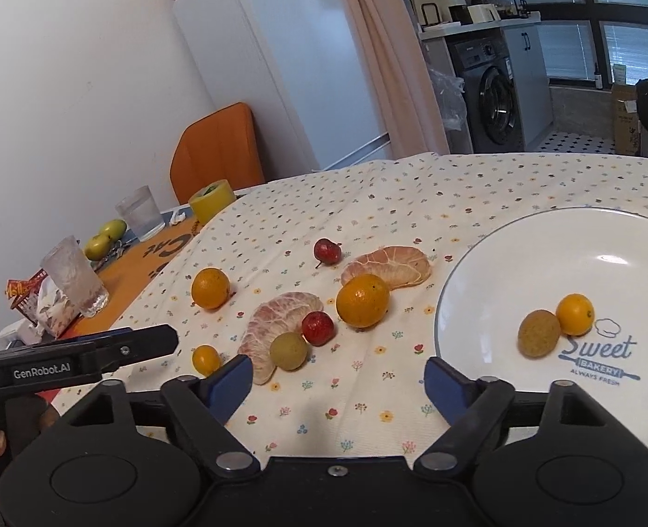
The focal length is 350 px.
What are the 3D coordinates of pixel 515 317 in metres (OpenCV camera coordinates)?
(0.120, 0.033, 0.194)

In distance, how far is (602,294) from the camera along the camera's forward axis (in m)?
0.176

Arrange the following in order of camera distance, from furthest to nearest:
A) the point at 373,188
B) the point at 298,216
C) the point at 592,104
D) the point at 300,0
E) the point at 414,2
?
the point at 592,104 → the point at 414,2 → the point at 300,0 → the point at 298,216 → the point at 373,188

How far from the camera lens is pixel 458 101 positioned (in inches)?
50.47

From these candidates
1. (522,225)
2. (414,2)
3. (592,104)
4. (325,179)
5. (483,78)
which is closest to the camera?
(522,225)

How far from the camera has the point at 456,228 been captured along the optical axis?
1.013ft

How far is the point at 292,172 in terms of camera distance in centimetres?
114.5

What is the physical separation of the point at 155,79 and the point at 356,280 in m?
1.334

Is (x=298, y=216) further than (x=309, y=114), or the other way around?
(x=309, y=114)

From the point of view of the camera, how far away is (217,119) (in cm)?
114.3

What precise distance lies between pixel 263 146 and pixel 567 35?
232.7cm

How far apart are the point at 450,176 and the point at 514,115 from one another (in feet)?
5.678

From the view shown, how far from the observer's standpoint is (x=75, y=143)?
0.993 metres

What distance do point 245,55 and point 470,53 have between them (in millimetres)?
1053

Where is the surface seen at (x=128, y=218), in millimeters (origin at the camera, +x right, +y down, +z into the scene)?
(-415, -98, 653)

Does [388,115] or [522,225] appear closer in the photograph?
[522,225]

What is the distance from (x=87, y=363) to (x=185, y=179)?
1245 mm

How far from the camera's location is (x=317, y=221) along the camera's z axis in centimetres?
42.0

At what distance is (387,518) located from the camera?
42 mm

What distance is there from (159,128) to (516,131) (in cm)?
184.7

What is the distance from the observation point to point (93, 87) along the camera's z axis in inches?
38.29

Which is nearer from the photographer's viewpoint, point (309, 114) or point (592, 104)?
point (309, 114)

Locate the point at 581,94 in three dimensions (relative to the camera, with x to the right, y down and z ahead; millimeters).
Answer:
(1791, -1223, 1736)
